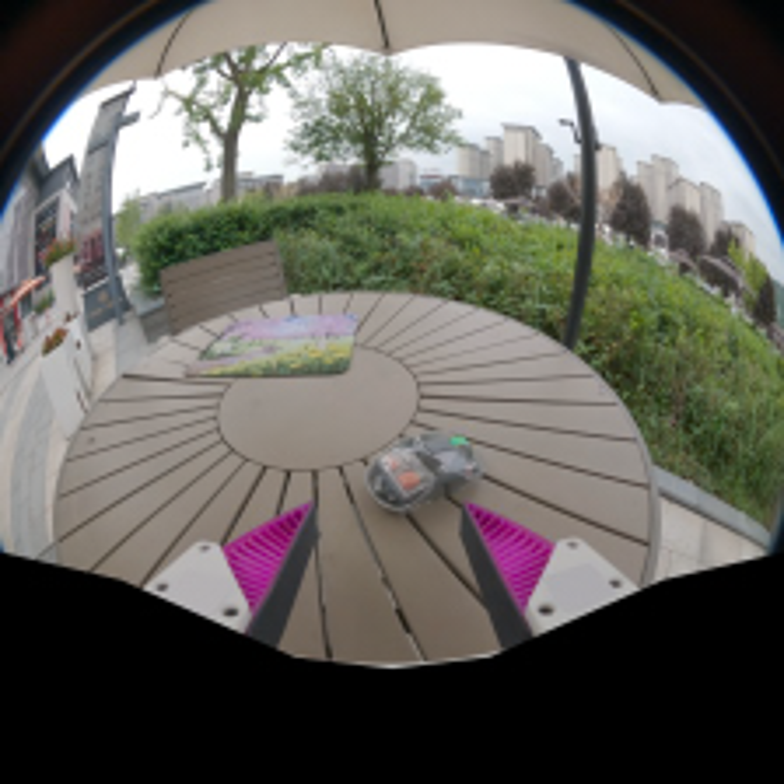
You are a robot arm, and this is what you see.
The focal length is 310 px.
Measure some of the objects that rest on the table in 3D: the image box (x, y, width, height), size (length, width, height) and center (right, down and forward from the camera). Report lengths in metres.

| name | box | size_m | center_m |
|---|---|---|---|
| clear plastic container | [364, 434, 119, 80] | [0.090, 0.056, 0.023] | [0.025, 0.067, 0.253] |

